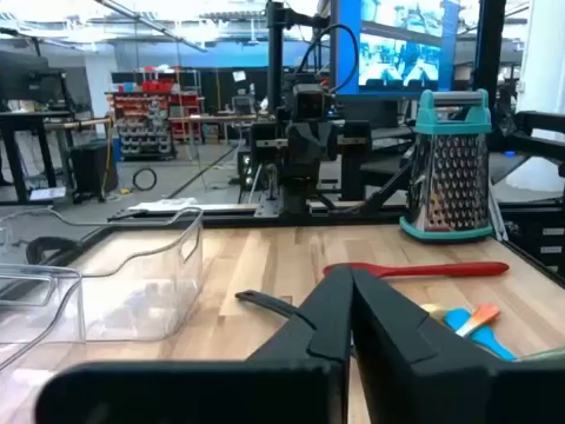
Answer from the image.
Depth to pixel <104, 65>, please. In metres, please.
About 4.291 m from the camera.

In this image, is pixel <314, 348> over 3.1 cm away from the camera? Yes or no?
Yes.

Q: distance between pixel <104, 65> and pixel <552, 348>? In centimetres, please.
They're about 483.5 cm apart.

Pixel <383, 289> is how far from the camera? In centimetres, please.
Around 8.7 cm.

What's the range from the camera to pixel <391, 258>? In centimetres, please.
Close to 48.8 cm.

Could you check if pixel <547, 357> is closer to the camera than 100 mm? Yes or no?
No.

